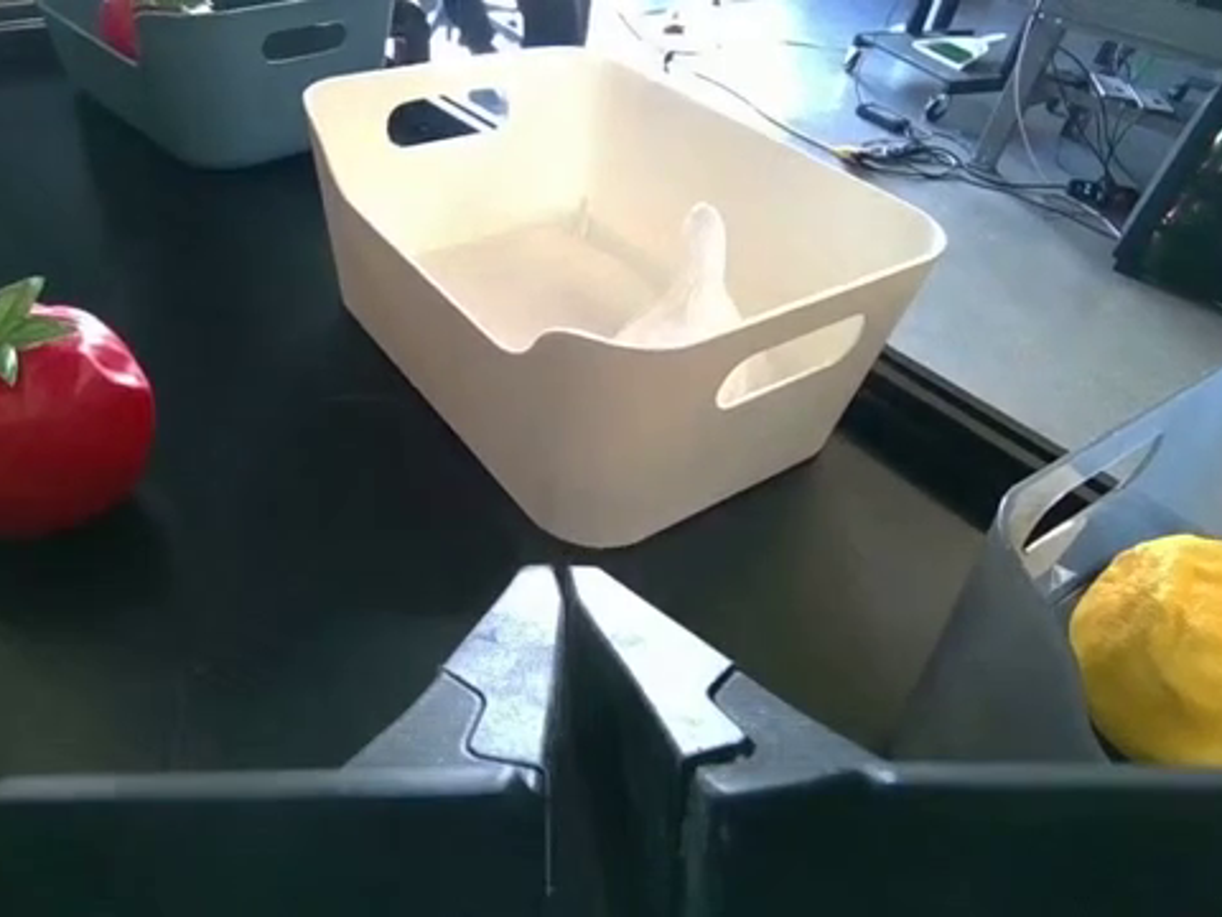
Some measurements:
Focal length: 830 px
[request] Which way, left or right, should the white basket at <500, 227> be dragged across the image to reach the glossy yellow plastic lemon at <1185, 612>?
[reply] right
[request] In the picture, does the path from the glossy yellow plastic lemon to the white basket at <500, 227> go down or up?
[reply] up
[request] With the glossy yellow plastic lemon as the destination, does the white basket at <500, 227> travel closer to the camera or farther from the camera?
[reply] closer
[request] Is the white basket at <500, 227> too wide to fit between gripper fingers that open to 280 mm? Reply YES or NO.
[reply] NO
